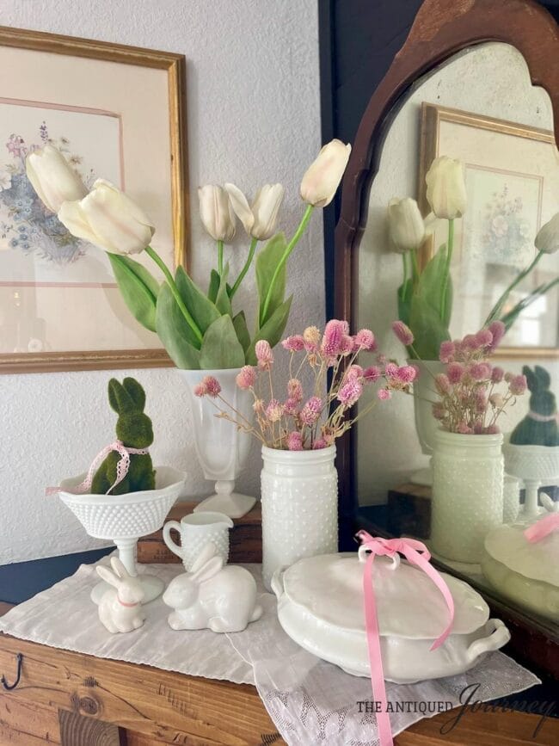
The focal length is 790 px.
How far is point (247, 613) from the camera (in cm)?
100.9
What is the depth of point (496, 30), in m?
0.936
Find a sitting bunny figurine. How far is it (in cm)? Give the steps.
Pixel: (212, 595)
Edges: (163, 596), (255, 595)
Span in the image = sqrt((255 - 163)^2 + (596 - 595)^2) = 92 px
True span ≈ 11.7 cm
Distance from the camera = focal length * true span / span in the image = 790 * 11.7 / 92 = 100.5 cm
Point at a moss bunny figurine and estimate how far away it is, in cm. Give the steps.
Pixel: (130, 439)
Edges: (123, 494), (132, 378)
Span in the image = sqrt((132 - 123)^2 + (494 - 378)^2) = 116 px
True span ≈ 16.2 cm
Distance from the camera = focal length * true span / span in the image = 790 * 16.2 / 116 = 110.3 cm
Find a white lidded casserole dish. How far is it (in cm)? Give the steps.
Pixel: (399, 617)
Edges: (273, 591), (507, 641)
Span in the image = sqrt((507 - 273)^2 + (641 - 591)^2) = 239 px
True span ≈ 27.0 cm
Distance from the camera = focal length * true span / span in the image = 790 * 27.0 / 239 = 89.2 cm
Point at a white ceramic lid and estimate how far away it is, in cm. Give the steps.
Pixel: (391, 596)
Edges: (283, 579), (488, 615)
Span in the image = sqrt((488 - 283)^2 + (615 - 579)^2) = 208 px
True span ≈ 24.0 cm
Distance from the camera = focal length * true span / span in the image = 790 * 24.0 / 208 = 91.2 cm
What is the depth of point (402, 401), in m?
1.152
